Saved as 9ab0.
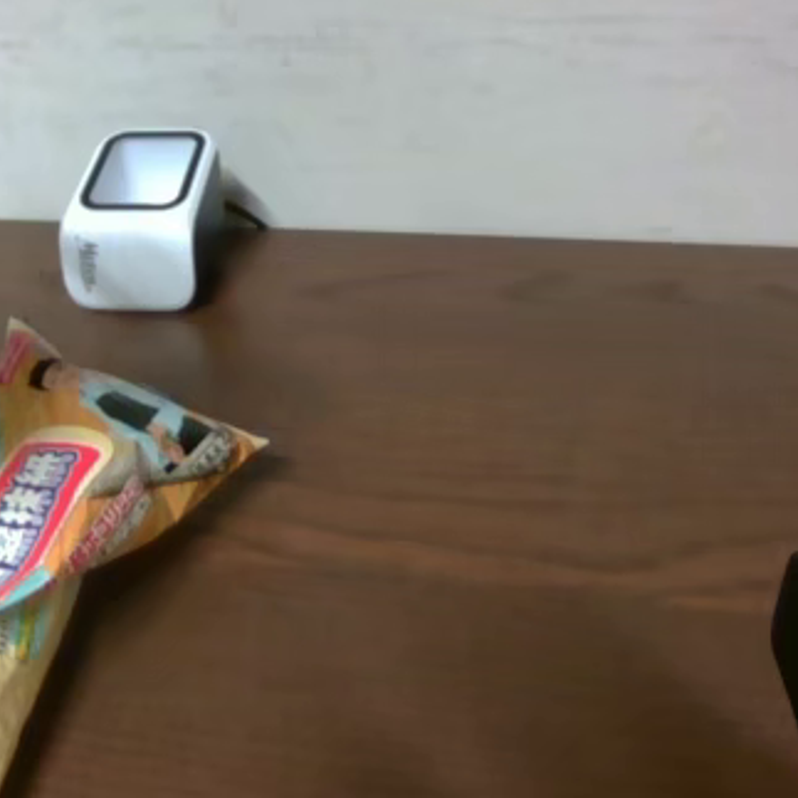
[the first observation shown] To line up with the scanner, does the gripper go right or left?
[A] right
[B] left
[B]
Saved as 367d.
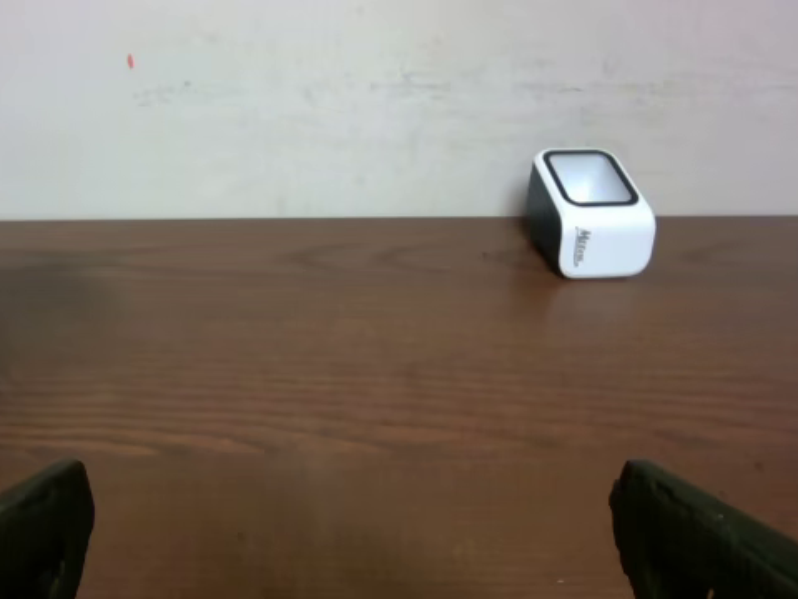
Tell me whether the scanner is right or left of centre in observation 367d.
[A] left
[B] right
[B]
